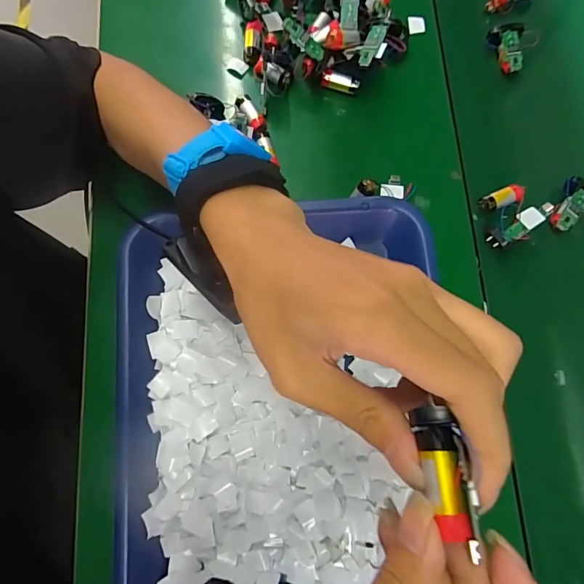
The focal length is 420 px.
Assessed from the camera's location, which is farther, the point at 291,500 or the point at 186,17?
the point at 186,17

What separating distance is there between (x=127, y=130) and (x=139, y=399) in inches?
7.66

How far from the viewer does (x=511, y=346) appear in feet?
0.527

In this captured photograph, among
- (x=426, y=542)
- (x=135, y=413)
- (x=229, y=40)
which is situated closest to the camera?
(x=426, y=542)

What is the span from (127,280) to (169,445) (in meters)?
0.132

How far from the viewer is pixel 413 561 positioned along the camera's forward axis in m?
0.140

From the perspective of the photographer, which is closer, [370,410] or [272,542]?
[370,410]

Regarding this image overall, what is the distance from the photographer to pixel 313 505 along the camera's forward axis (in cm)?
31.3

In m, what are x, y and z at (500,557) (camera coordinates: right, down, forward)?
(0.067, 0.085, 0.134)

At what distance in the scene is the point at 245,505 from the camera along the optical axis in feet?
1.020

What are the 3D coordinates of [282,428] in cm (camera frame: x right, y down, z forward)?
(-0.8, 10.6, 32.7)

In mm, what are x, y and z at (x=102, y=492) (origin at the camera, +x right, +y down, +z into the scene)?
(-151, 160, 334)

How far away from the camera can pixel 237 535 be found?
1.023 feet

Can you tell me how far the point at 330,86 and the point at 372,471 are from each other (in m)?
0.346

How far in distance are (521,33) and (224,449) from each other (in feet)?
1.569

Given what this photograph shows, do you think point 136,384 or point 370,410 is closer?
point 370,410

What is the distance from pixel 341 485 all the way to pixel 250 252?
0.696ft

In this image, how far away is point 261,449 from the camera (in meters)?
0.323

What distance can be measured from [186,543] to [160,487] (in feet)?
0.150

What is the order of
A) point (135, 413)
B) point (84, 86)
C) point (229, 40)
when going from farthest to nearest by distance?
1. point (229, 40)
2. point (135, 413)
3. point (84, 86)

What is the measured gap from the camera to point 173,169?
232 mm

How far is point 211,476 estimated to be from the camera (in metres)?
0.320

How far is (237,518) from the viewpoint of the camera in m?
0.314
